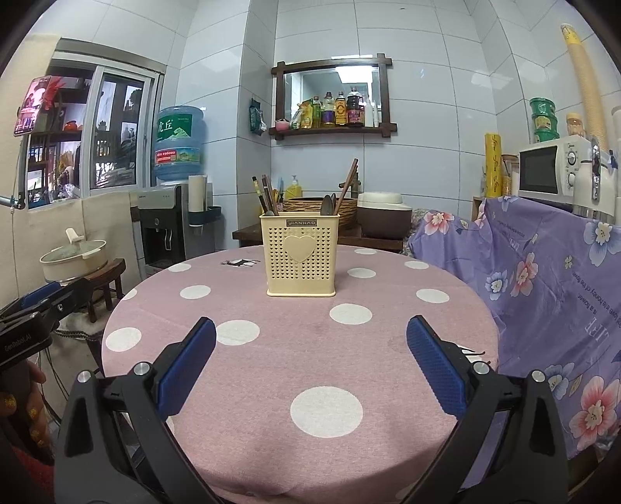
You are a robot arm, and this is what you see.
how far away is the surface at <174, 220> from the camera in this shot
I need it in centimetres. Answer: 95.4 centimetres
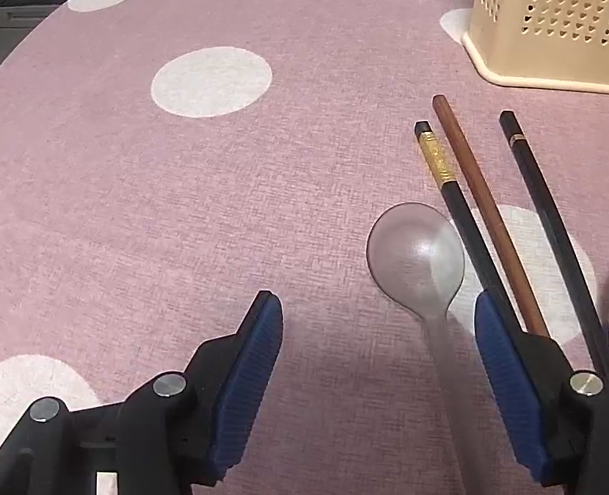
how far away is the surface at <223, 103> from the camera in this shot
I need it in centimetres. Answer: 22.5 centimetres
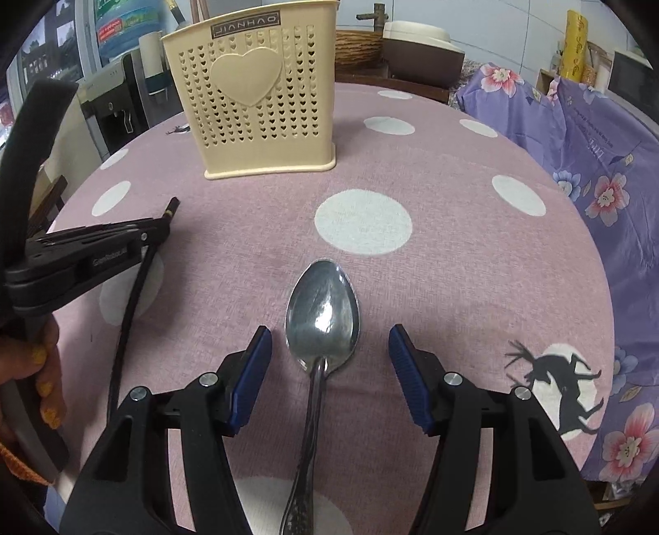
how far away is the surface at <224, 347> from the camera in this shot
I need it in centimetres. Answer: 12.4 centimetres
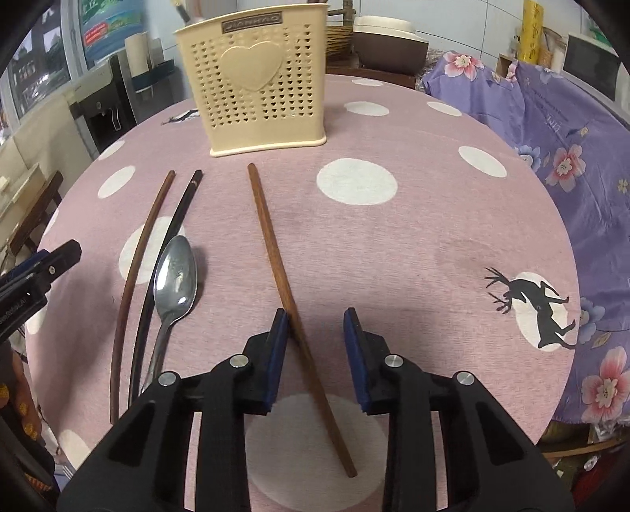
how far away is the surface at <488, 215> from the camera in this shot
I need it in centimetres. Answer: 17.8 centimetres
